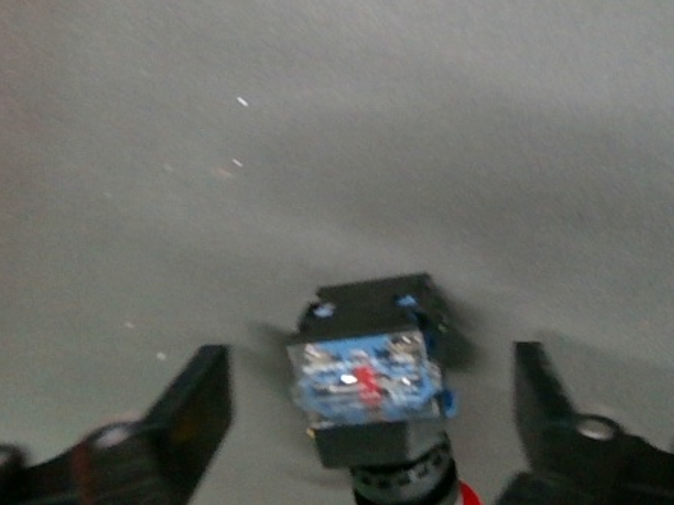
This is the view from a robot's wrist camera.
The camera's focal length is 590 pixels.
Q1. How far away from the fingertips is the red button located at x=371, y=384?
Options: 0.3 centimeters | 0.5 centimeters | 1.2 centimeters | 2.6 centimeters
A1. 2.6 centimeters

